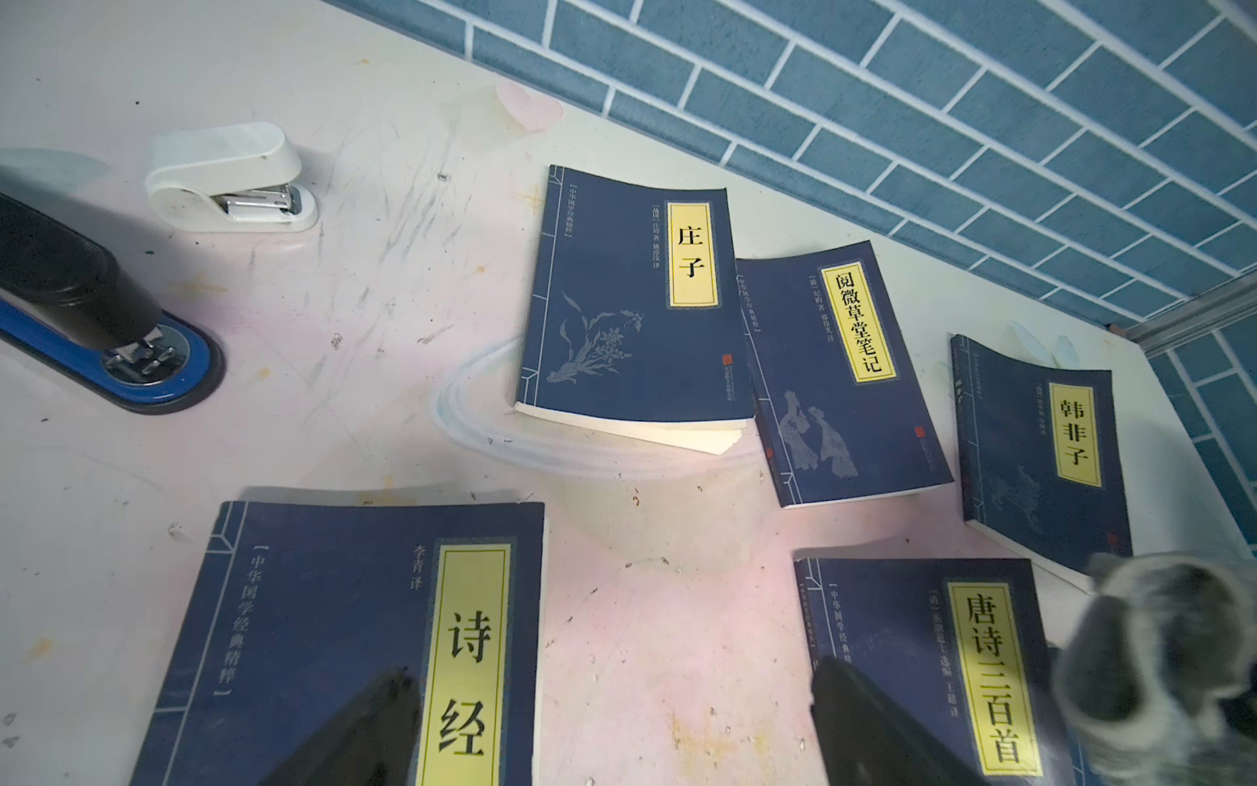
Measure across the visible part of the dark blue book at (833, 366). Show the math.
True span ~ 17.8 cm
Edge pixels: (806, 255), (866, 496)
Span in the image = sqrt((866 - 806)**2 + (496 - 255)**2) = 248 px
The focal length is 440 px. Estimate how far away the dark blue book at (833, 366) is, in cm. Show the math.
Distance = focal length * true span / span in the image = 440 * 17.8 / 248 = 31.6 cm
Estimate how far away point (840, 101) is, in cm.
37.8
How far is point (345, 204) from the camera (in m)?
0.26
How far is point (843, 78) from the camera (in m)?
0.36
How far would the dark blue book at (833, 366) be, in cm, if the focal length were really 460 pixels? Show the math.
Distance = focal length * true span / span in the image = 460 * 17.8 / 248 = 33.0 cm
